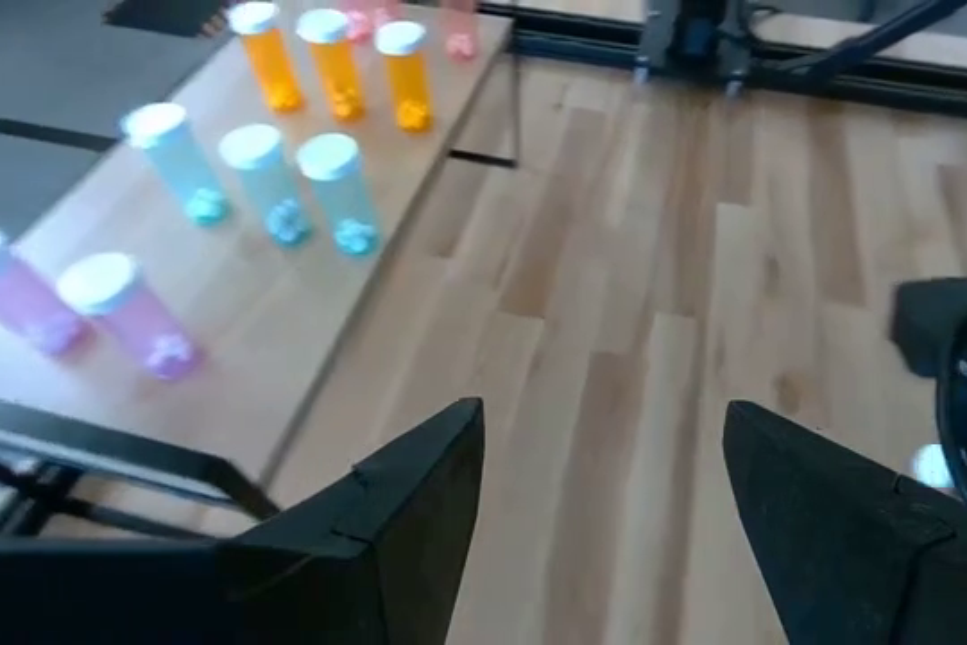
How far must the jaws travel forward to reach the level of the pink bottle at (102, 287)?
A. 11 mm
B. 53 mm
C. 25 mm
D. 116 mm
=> D
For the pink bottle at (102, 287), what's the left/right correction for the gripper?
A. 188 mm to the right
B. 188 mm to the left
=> B
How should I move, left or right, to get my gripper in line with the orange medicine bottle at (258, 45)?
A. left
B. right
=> A
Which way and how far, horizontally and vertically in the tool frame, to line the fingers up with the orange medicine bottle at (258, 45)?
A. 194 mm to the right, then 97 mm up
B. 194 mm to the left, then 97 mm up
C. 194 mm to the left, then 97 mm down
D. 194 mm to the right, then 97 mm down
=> B
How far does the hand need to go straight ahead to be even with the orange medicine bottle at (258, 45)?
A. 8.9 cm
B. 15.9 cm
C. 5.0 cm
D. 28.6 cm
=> D
